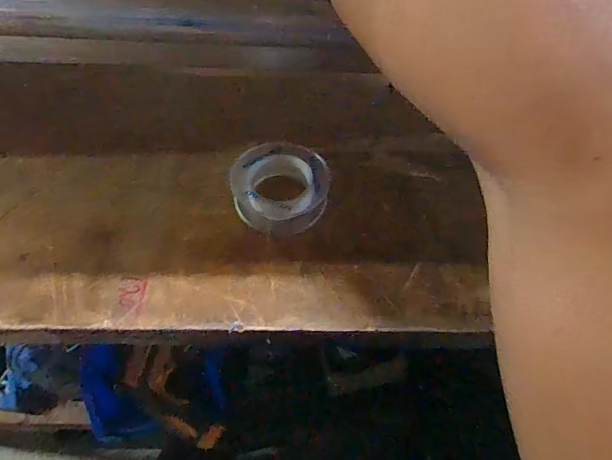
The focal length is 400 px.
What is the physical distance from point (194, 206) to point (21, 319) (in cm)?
11.2

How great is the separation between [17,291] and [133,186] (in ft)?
0.296

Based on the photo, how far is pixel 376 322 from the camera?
21.9cm

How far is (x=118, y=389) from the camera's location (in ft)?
2.070

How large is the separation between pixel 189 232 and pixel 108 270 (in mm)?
50

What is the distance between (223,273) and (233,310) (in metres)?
0.025

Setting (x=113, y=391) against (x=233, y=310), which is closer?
(x=233, y=310)

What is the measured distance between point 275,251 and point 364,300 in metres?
0.061

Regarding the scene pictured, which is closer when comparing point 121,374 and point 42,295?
point 42,295

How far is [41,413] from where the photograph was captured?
0.710 metres

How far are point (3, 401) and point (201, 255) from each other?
70.7 centimetres

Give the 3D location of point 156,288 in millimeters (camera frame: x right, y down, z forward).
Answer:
(-85, 33, 224)

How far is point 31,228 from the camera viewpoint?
0.245 metres

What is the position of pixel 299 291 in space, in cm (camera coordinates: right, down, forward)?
(-0.4, 3.5, 22.7)

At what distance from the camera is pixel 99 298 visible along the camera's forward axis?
0.722ft

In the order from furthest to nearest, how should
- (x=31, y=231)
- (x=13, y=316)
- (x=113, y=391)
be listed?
(x=113, y=391)
(x=31, y=231)
(x=13, y=316)

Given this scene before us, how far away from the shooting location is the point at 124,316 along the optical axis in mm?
214

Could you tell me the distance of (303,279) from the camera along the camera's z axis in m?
0.232

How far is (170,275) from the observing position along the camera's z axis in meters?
0.229

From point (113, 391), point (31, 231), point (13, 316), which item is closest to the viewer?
point (13, 316)

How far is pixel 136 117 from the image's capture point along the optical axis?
1.042ft

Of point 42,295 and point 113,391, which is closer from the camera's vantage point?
point 42,295

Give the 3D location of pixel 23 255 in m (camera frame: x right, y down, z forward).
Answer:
(-0.166, 0.015, 0.233)
